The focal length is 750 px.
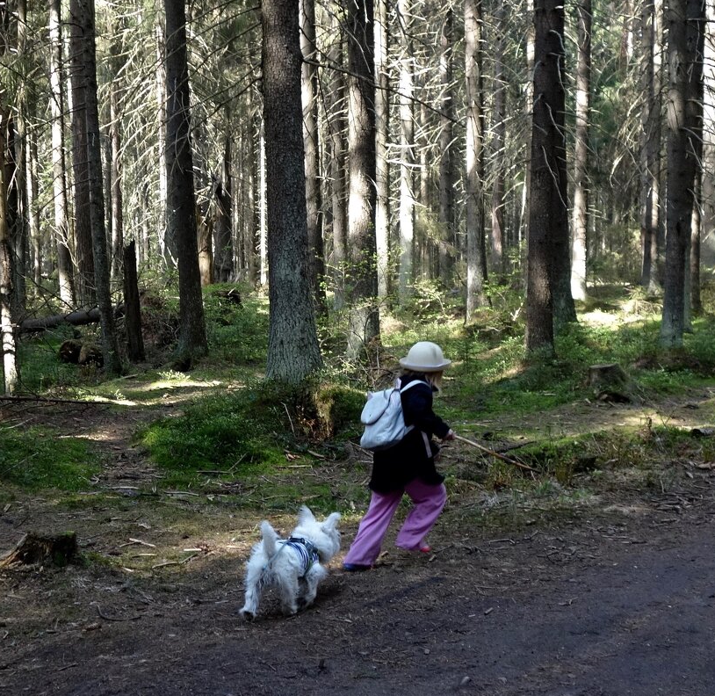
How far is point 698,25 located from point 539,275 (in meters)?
6.77

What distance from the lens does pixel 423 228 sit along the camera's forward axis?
24.4 meters

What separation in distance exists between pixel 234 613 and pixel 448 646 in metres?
1.51

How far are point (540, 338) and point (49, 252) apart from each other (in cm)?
2856

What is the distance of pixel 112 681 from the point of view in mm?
3982

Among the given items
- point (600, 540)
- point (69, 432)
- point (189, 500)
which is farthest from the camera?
point (69, 432)

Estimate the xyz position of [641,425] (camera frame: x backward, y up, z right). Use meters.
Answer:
(-9.61, -1.00, 3.65)

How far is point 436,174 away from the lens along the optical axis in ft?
122

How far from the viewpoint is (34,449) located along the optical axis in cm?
869

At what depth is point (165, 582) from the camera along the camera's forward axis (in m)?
5.65

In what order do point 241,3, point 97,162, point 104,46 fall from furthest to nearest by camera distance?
point 104,46 → point 241,3 → point 97,162

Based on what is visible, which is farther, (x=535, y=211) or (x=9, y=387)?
(x=535, y=211)

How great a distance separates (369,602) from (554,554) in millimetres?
1760

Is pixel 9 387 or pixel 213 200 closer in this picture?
pixel 9 387

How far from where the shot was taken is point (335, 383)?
10.2 m

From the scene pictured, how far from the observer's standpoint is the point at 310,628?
473 cm

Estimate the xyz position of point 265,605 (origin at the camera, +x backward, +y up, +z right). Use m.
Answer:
(-5.15, -1.78, -0.63)

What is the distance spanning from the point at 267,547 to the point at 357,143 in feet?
40.4

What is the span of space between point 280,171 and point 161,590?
640cm

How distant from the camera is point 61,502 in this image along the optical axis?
7.39 metres

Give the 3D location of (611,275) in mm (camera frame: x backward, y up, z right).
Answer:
(-39874, 3865, 13565)

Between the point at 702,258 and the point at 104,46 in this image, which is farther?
the point at 104,46

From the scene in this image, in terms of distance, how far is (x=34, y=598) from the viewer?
508 cm
